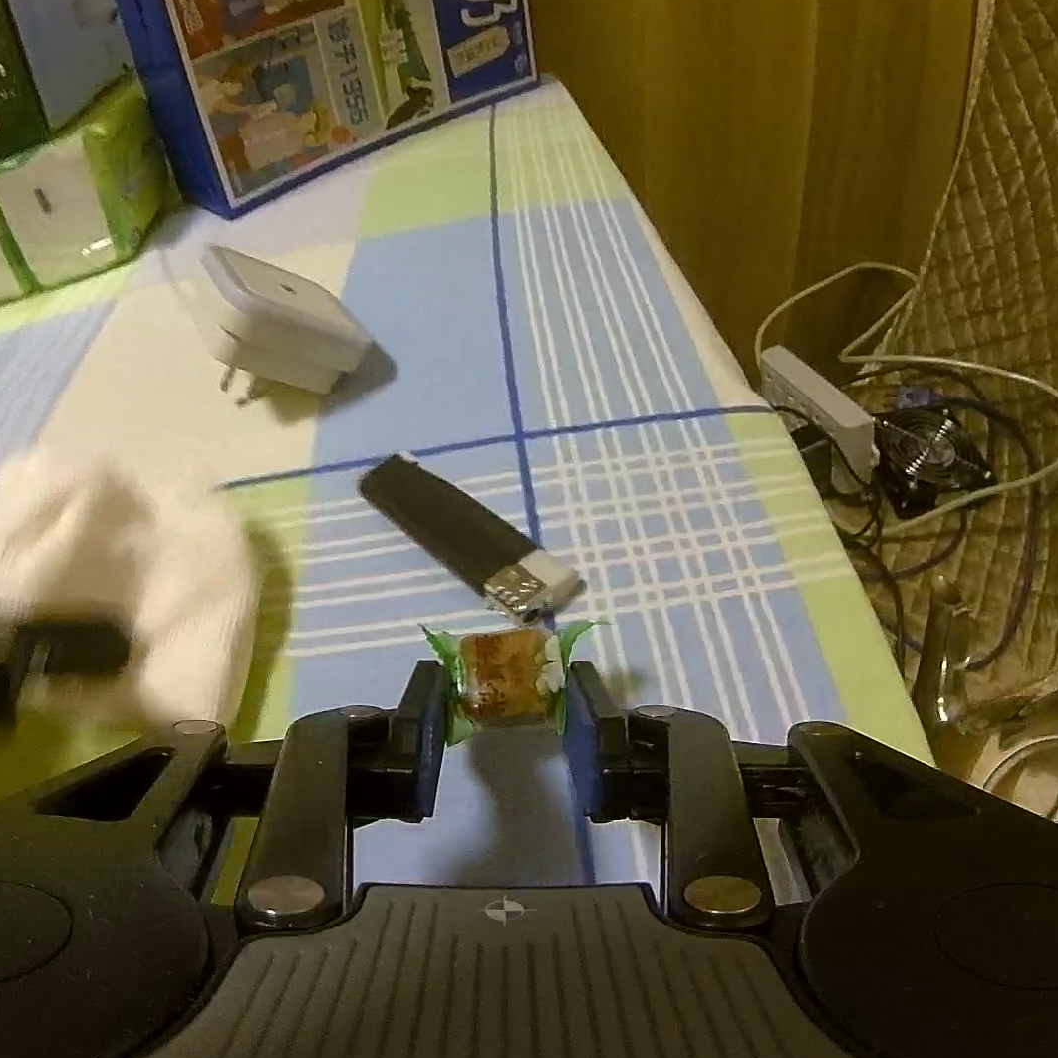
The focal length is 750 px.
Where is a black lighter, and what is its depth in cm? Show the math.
Location: (461, 538)
Opposite edges: (445, 569), (489, 509)
Span in the image = √((489 − 445)² + (569 − 509)²) = 74 px
Physical span ≈ 2.4 cm
Distance = focal length × physical span / span in the image = 750 × 2.4 / 74 = 24.3 cm
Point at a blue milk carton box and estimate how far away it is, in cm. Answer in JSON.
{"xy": [327, 1], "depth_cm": 38.5}
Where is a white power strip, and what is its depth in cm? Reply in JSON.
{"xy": [820, 400], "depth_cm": 60.2}
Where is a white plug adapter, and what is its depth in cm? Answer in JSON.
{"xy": [281, 320], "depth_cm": 25.1}
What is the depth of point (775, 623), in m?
0.200
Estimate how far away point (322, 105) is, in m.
0.427
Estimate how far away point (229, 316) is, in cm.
24.5
